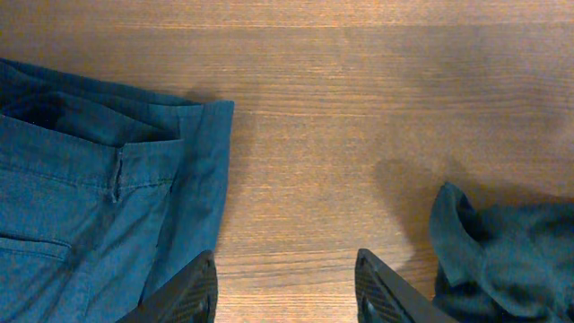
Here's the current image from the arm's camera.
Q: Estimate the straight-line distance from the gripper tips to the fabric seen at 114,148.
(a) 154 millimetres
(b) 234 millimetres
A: b
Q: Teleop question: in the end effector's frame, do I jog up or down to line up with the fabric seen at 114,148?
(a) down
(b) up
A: a
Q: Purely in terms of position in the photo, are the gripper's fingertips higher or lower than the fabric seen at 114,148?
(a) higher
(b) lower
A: b
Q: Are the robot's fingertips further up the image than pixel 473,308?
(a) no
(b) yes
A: b
